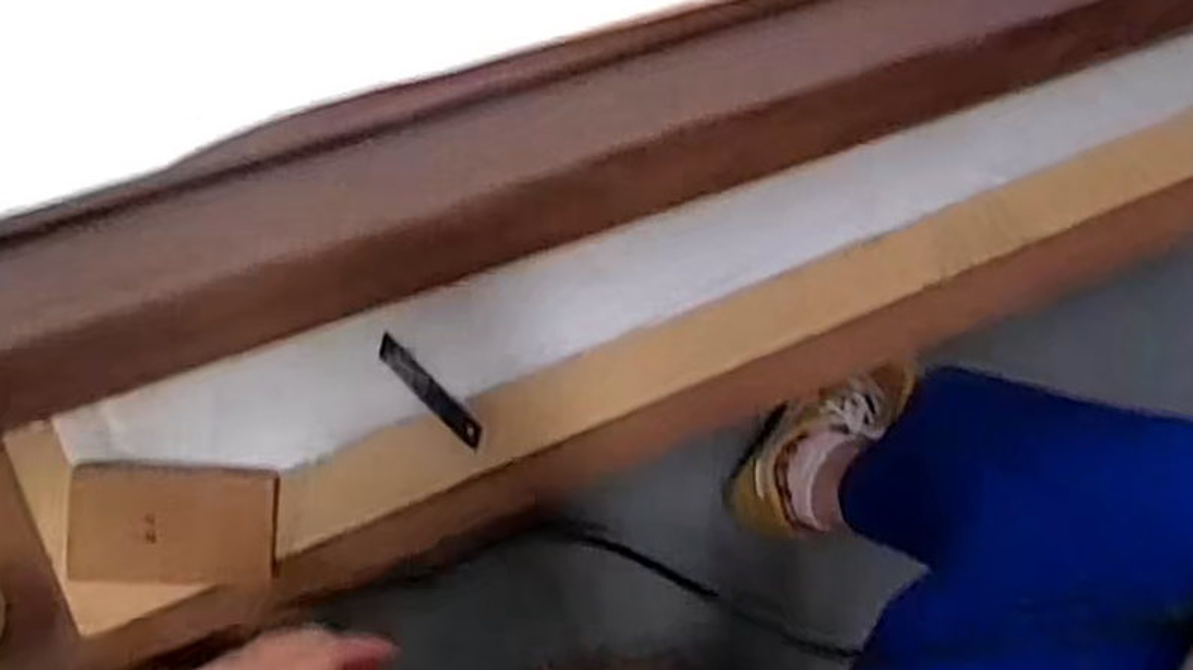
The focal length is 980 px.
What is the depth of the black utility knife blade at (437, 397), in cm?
71.8
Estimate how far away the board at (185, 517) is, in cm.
69.0
